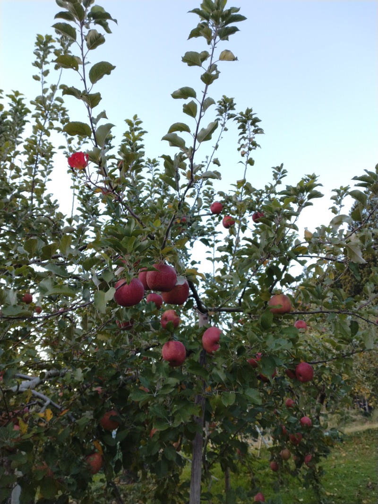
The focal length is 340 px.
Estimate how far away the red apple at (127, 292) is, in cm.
160.3
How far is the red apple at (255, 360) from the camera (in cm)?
235.7
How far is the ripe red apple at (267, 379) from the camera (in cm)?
254.1
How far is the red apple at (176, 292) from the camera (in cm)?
190.1
